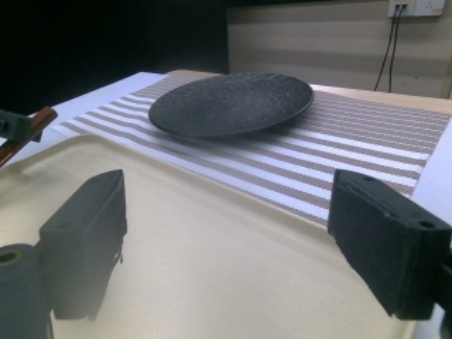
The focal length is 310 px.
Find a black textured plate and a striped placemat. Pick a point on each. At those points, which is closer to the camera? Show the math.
Black textured plate: at (235, 103), depth: about 41.0 cm
Striped placemat: at (373, 139), depth: about 30.4 cm
Comparison: 30.4 < 41.0
Closer to the camera: striped placemat
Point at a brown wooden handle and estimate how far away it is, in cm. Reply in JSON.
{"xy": [3, 153], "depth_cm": 28.9}
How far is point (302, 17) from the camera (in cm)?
139.9
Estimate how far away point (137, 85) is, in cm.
58.1
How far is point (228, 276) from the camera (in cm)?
18.9
